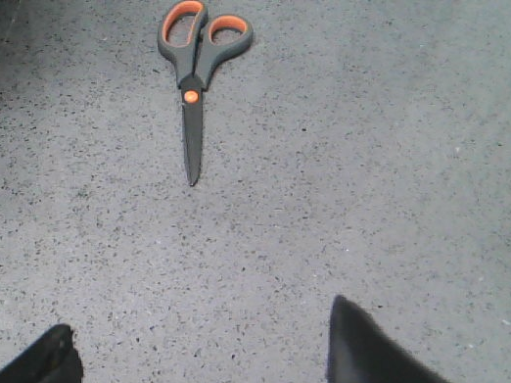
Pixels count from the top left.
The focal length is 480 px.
* **the scissors @ (198,73) alignment move from the tool axis:** Left: 0.5 centimeters and up: 4.8 centimeters
* **the scissors @ (198,73) camera range:** 37.6 centimeters
